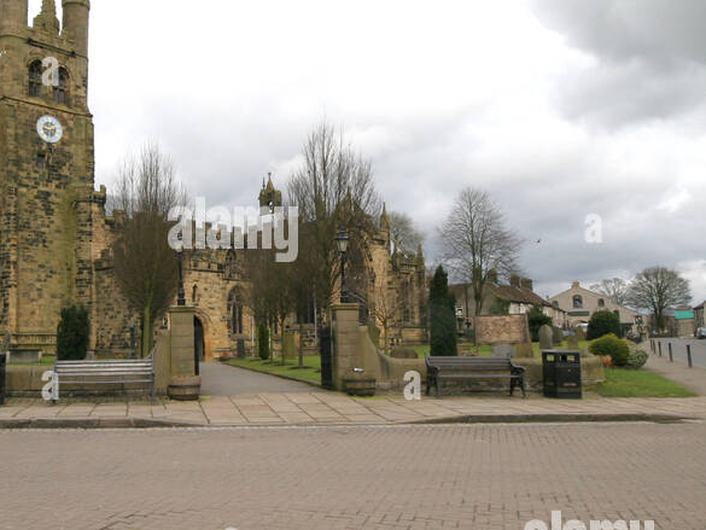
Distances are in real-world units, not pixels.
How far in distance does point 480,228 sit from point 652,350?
14.7 m

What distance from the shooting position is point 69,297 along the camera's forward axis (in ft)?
107

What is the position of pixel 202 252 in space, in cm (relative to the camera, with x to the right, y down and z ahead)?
(-891, -70, 4138)

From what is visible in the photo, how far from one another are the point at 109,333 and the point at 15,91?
1291 cm

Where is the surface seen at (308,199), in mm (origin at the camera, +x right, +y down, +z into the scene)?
(-1945, -2629, 29545)

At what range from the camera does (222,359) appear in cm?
4140

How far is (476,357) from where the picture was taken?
17.1 metres

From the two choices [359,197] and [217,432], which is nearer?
[217,432]

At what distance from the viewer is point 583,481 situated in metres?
8.40

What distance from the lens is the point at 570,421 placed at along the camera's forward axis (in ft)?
46.1

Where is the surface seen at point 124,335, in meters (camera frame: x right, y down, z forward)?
(-12.02, 3.68, 36.46)

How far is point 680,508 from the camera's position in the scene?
285 inches

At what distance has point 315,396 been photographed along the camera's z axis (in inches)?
666

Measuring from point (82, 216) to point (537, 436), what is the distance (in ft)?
88.0

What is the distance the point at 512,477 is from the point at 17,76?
31.0 m

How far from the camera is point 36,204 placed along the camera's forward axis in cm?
3173

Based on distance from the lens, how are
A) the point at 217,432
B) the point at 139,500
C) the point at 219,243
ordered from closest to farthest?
the point at 139,500 < the point at 217,432 < the point at 219,243

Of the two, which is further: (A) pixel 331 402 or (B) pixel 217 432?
(A) pixel 331 402

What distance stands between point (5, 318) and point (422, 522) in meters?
29.0

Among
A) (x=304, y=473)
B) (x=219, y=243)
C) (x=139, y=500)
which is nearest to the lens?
(x=139, y=500)

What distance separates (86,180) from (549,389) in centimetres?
2518

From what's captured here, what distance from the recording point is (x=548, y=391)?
17.1 m

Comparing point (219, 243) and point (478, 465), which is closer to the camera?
point (478, 465)
